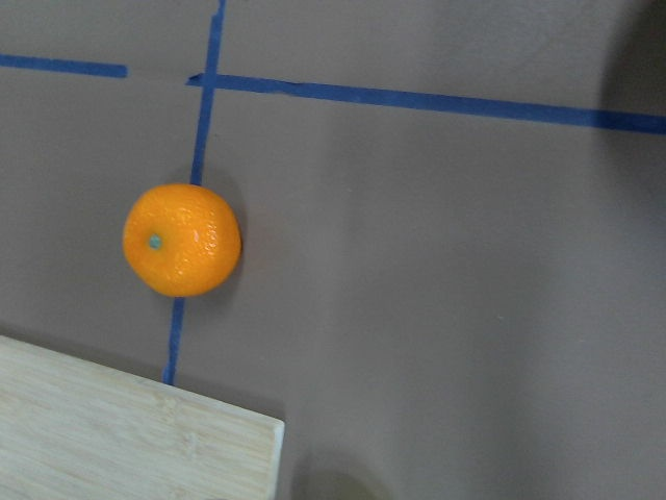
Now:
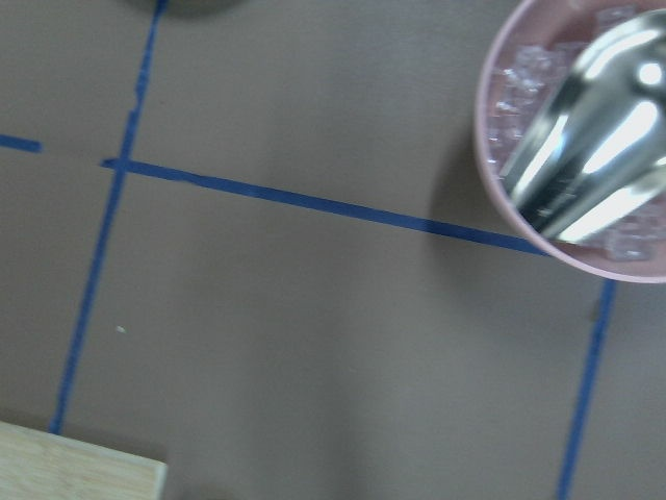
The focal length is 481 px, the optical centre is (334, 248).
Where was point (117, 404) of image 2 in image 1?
[227, 354]
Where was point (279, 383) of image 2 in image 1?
[406, 330]
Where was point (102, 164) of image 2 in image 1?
[188, 81]
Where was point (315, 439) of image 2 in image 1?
[454, 396]
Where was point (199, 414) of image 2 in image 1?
[315, 365]
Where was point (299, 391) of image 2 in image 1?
[431, 339]
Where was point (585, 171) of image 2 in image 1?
out of view
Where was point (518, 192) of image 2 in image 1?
out of view
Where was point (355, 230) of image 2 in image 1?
[496, 132]
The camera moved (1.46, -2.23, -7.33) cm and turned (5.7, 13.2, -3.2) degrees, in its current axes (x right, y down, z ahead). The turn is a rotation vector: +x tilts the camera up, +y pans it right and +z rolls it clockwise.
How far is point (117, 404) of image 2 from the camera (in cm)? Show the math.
In image 1: (227, 354)
Lens distortion: small
With the camera's turn undone = (227, 354) rotated by (-5.7, -13.2, 3.2) degrees = (89, 407)
Parallax in x = 89 − 117 = -28 px
Pixels from centre = 89 − 334 = -245 px
Depth = (focal length × move right − pixels from centre × move ahead) / parallax = (481 × 1.46 − (-245) × (-7.33)) / (-28) = (702.26 − 1795.85) / (-28) = -1093.59 / (-28) = 39.1 cm
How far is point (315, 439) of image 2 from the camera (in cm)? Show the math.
In image 1: (454, 396)
Lens distortion: small
With the camera's turn undone = (454, 396) rotated by (-5.7, -13.2, 3.2) degrees = (333, 449)
Parallax in x = 333 − 315 = 18 px
Pixels from centre = 333 − 334 = -1 px
Depth = (focal length × move right − pixels from centre × move ahead) / parallax = (481 × 1.46 − (-1) × (-7.33)) / 18 = (702.26 − 7.33) / 18 = 694.93 / 18 = 38.6 cm
